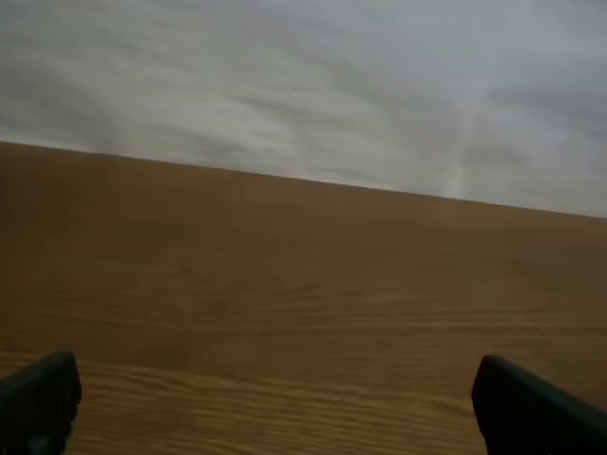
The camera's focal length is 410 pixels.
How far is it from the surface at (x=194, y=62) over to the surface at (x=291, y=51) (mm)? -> The distance is about 135 mm.
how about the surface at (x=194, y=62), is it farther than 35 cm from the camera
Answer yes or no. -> Yes
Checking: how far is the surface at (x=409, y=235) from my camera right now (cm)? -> Close to 53.8 cm.
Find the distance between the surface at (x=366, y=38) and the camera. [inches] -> I'd say 21.7 in.
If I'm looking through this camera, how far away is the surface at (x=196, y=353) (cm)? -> Approximately 31.6 cm.
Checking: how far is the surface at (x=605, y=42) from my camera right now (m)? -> Roughly 0.563 m.
